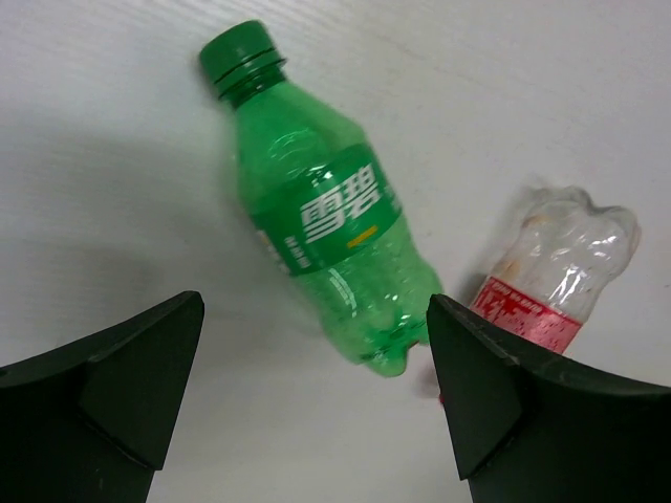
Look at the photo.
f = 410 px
The estimated depth of pixel (x=63, y=59) from the camera is 15.4 cm.
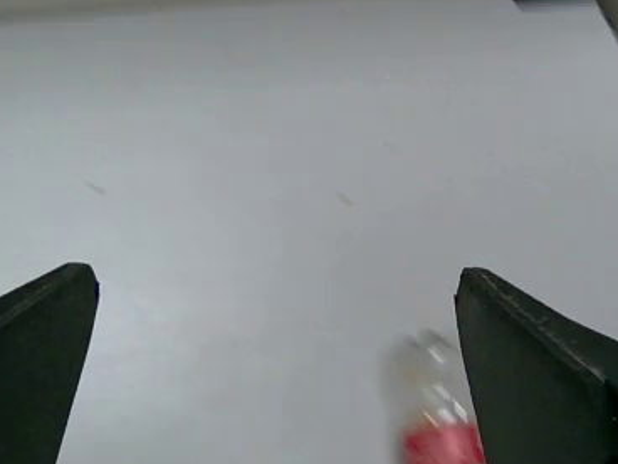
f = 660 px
The estimated depth of pixel (x=387, y=9) from the camera is 66.1 cm.
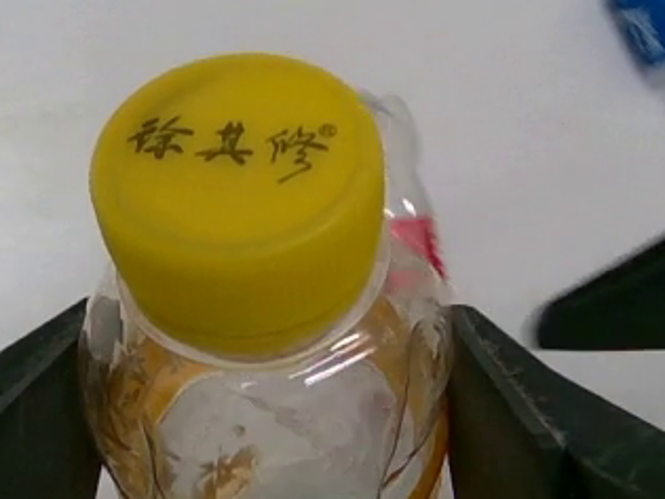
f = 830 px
The estimated depth of pixel (x=374, y=79) from the camera is 47.8 cm.
